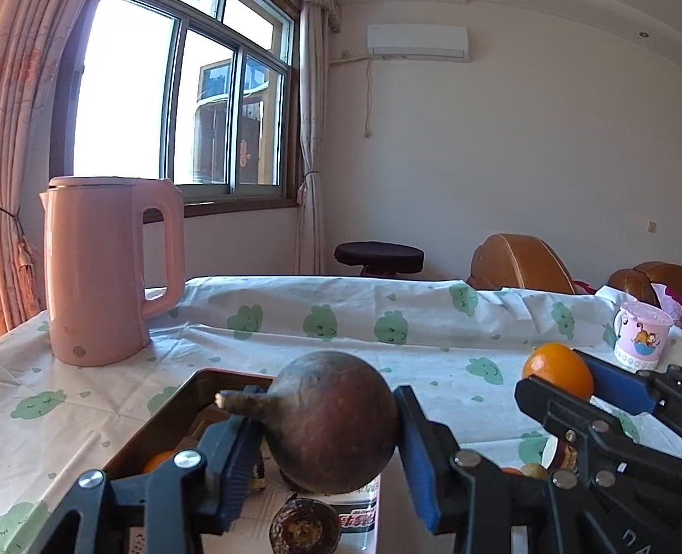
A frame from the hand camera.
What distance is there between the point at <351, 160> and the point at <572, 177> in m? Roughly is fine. Somewhere around 1.7 m.
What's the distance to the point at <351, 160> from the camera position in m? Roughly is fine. It's about 2.5 m away.
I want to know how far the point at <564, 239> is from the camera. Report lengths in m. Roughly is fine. Its depth is about 2.2 m.
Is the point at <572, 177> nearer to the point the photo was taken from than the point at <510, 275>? nope
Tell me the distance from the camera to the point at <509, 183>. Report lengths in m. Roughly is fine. Its depth is about 2.2 m.
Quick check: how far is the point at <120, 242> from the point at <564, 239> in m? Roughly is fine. Close to 2.7 m.
